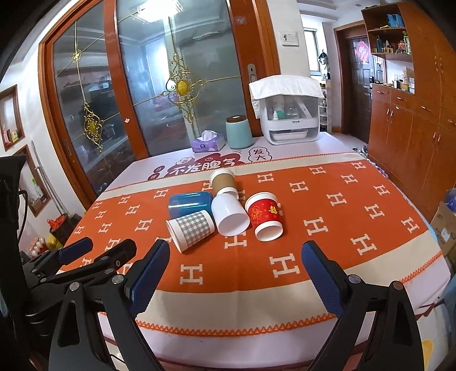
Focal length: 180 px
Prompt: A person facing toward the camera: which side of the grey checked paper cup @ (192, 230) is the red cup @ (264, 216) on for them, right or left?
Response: left

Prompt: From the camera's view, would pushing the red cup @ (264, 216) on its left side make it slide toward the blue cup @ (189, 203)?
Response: no

